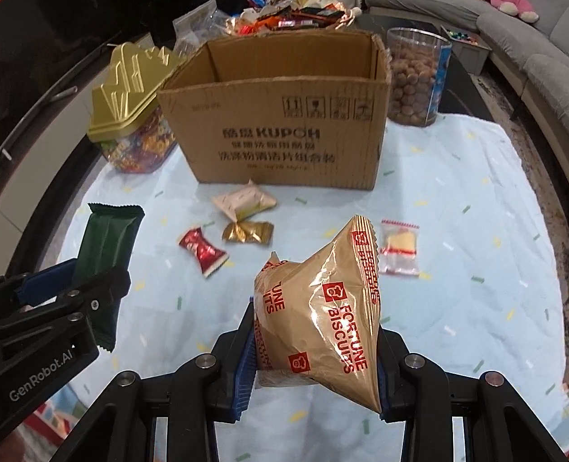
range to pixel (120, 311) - 28.5 cm
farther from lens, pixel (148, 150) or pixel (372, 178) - Pixel (148, 150)
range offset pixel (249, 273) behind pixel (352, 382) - 22.3 cm
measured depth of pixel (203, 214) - 34.1 cm
